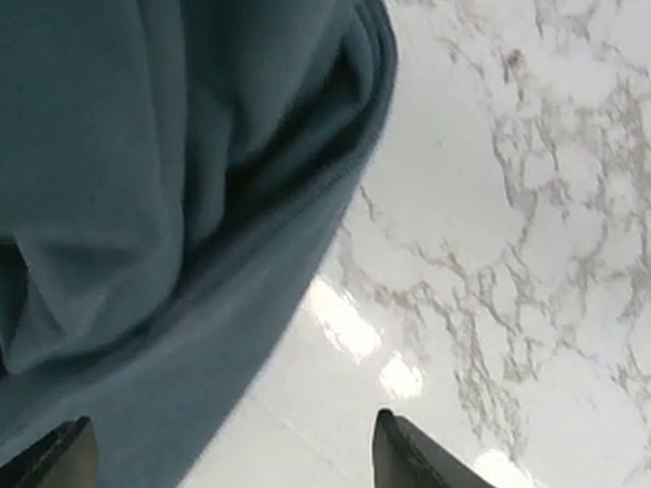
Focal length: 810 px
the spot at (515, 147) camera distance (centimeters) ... 33.2
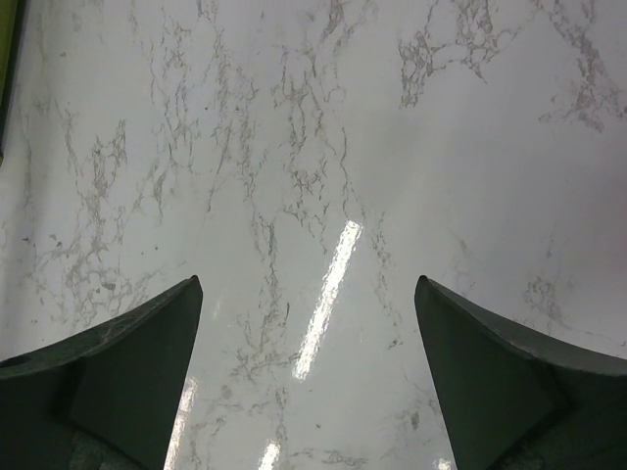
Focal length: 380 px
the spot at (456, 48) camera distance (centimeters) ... 25.4
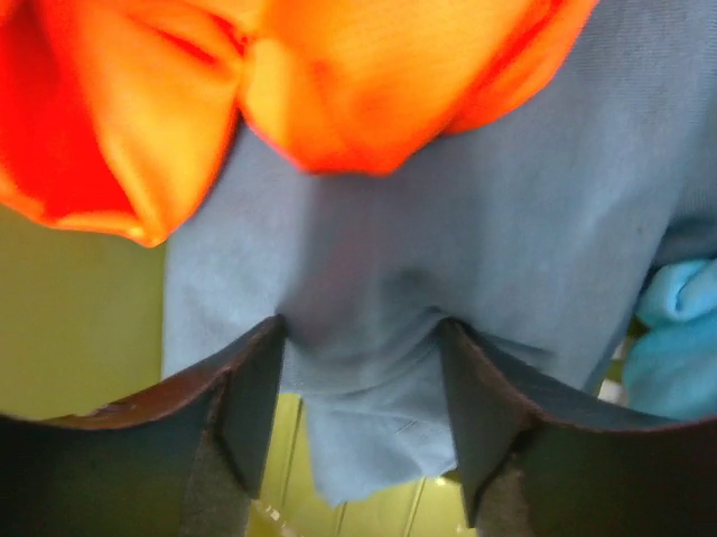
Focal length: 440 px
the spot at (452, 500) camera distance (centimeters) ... 18.8
